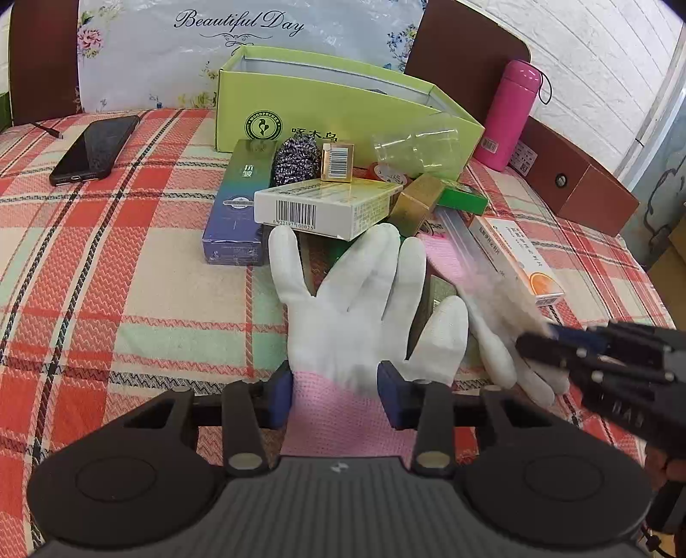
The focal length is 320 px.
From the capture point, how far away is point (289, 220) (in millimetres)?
182

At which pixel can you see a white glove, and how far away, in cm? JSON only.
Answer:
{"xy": [360, 301], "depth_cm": 17.6}

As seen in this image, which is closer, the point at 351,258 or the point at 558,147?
the point at 351,258

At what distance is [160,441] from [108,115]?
457mm

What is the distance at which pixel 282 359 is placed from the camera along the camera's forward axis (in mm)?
169

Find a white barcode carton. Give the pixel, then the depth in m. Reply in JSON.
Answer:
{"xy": [330, 210], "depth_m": 0.174}

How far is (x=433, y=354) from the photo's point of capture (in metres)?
0.160

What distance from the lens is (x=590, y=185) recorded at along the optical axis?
0.371 meters

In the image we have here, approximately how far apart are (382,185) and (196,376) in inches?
7.52

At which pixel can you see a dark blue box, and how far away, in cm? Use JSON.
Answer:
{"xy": [240, 206], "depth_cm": 20.7}

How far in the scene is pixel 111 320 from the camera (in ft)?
0.496

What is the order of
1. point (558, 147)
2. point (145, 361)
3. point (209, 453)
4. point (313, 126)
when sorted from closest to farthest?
point (209, 453), point (145, 361), point (313, 126), point (558, 147)

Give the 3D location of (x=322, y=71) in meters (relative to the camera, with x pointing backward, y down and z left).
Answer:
(-0.351, -0.291, 0.022)

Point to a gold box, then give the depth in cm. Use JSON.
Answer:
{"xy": [418, 206], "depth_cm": 22.1}

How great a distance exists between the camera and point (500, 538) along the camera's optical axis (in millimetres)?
36

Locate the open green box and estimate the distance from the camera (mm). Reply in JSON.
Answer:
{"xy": [343, 112], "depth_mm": 266}

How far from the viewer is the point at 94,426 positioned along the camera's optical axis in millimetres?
112

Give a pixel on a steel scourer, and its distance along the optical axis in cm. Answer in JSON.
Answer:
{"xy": [298, 157], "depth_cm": 24.6}

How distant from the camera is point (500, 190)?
40.2 centimetres

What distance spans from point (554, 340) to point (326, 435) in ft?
0.501

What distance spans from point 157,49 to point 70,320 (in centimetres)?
37.4

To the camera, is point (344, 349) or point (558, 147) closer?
point (344, 349)

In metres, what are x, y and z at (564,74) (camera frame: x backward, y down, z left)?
(-0.385, -0.412, -0.431)
